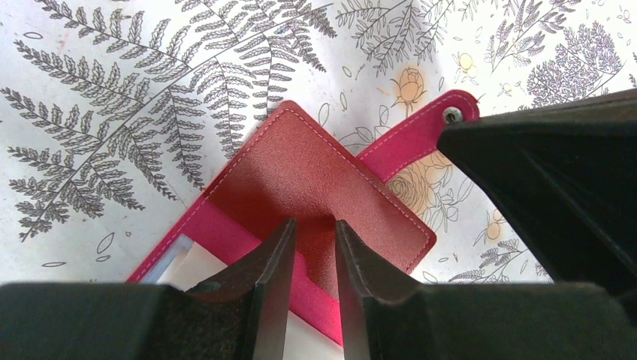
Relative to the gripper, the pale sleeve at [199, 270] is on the left.
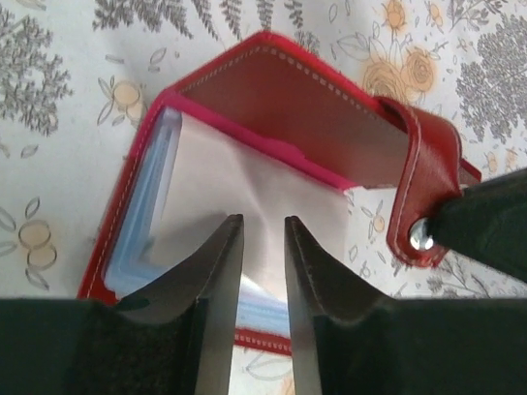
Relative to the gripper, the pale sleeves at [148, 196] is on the left.
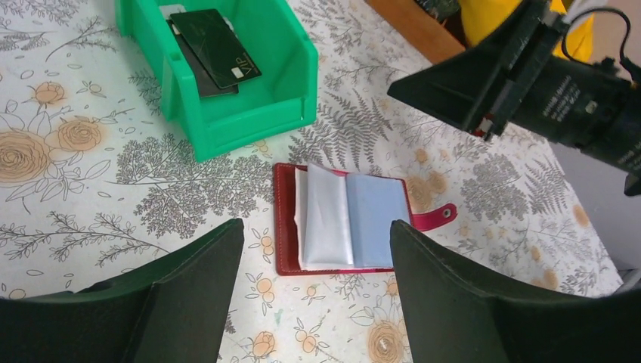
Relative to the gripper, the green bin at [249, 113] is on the left.
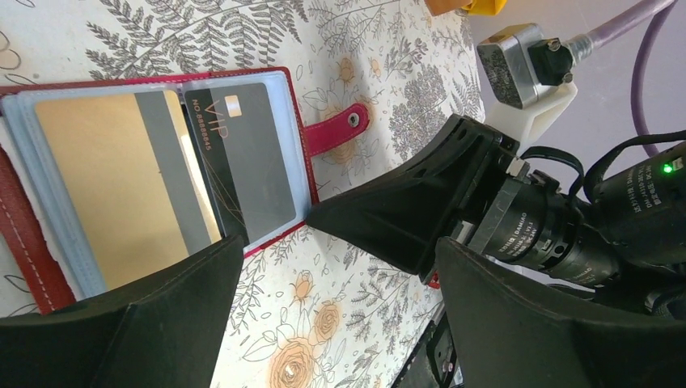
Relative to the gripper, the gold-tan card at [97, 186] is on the left.
